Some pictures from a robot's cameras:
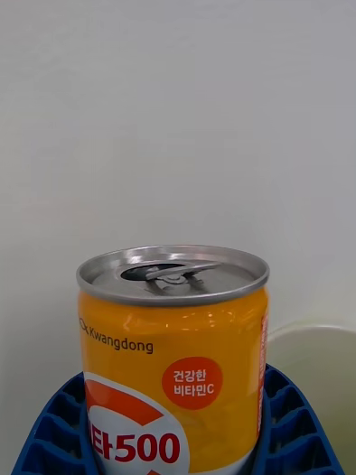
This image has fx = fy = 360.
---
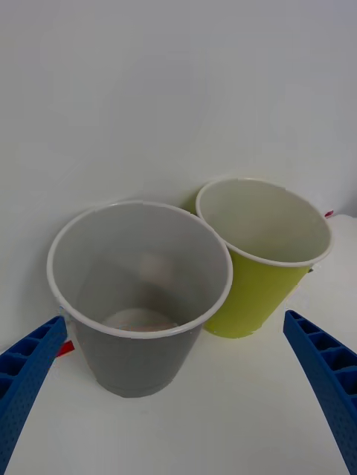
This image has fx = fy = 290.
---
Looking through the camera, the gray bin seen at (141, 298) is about 51.8 centimetres away.
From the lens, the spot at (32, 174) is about 31.2 centimetres away.
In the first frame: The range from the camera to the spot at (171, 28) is 16.3 centimetres.
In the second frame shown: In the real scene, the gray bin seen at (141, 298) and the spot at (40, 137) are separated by 31.4 centimetres, point to point.
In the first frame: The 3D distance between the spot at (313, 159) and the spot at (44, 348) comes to 22.1 centimetres.
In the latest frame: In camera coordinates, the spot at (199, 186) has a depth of 47.4 centimetres.
